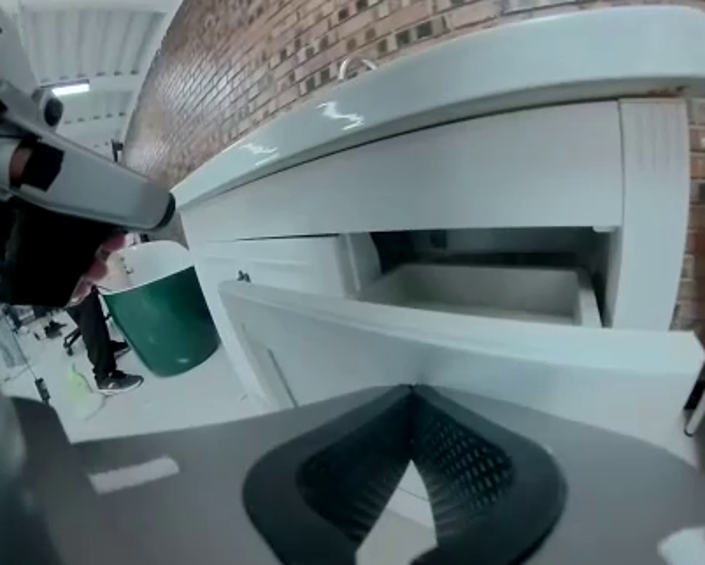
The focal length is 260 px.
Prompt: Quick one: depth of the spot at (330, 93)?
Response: About 20.7cm.

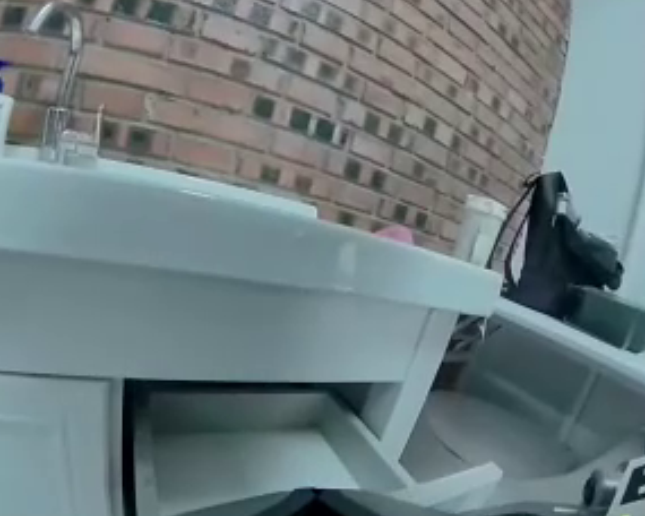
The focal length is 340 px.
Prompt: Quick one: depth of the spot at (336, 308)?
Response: About 28.7cm.

